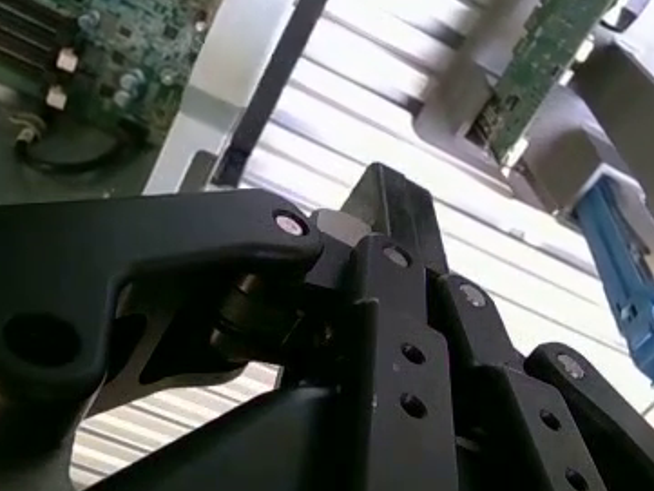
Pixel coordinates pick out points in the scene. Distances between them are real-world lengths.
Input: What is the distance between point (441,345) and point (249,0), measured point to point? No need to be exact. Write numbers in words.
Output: Twelve centimetres
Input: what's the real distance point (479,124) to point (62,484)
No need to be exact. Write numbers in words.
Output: Twenty-nine centimetres
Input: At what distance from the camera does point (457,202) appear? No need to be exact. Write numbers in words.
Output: Forty centimetres
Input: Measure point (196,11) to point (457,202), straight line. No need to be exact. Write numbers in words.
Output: Seventeen centimetres
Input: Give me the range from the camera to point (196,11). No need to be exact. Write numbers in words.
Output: Thirty-three centimetres
